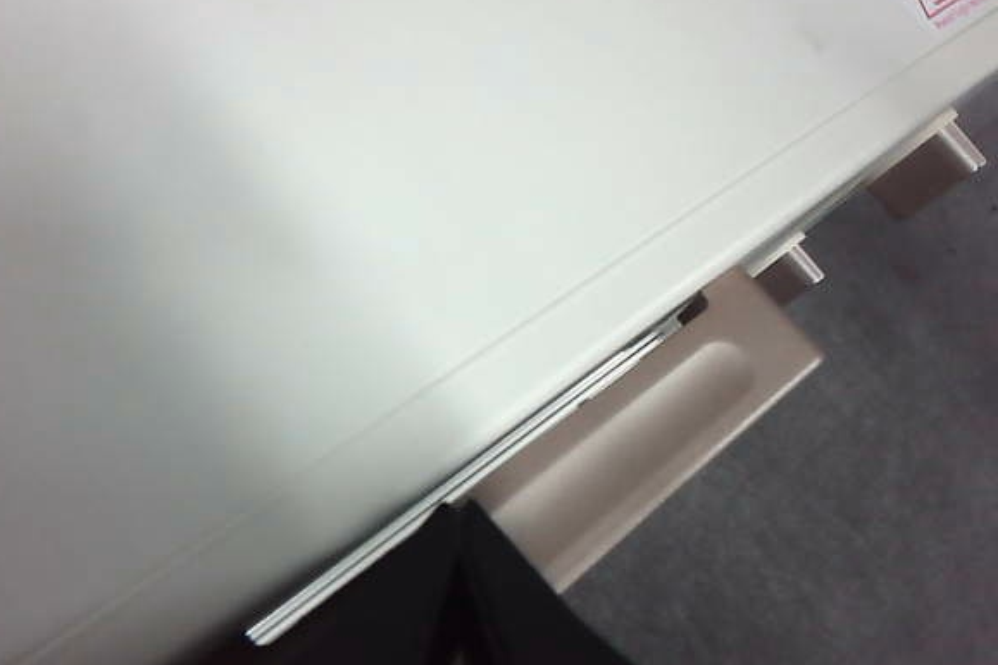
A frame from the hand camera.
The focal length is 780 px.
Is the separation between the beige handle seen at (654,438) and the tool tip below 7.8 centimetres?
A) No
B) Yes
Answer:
B
